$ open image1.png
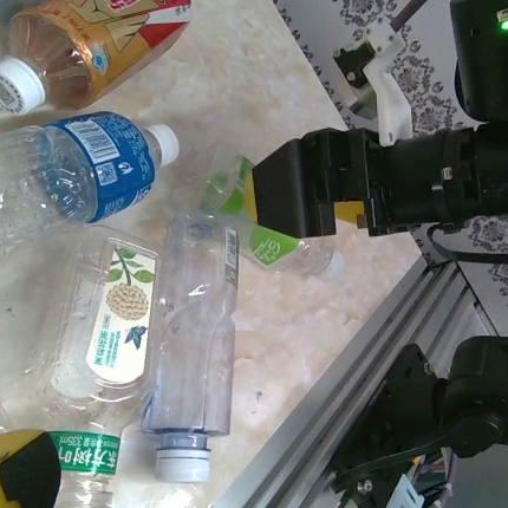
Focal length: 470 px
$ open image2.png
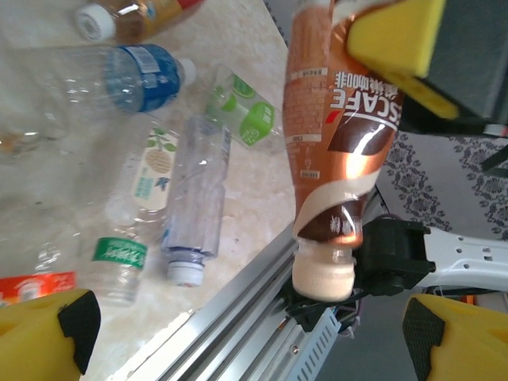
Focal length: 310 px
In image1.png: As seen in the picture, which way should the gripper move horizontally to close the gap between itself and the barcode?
Left
